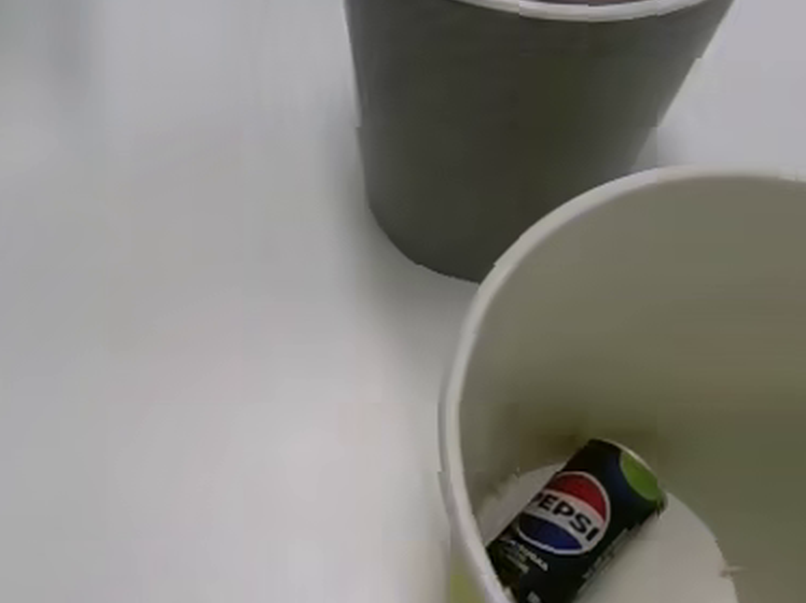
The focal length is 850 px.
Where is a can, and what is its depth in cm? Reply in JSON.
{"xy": [570, 526], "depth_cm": 42.0}
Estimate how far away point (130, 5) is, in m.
0.62
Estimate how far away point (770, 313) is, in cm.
33.7
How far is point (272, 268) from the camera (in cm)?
53.1
